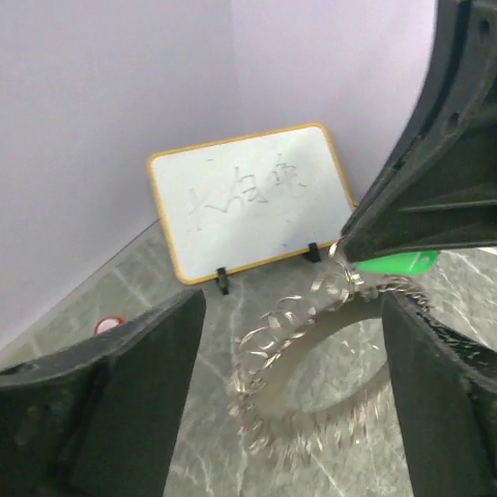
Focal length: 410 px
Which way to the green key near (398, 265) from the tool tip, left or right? The green key near (398, 265)? right.
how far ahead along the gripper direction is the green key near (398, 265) Around 5.1 centimetres forward.
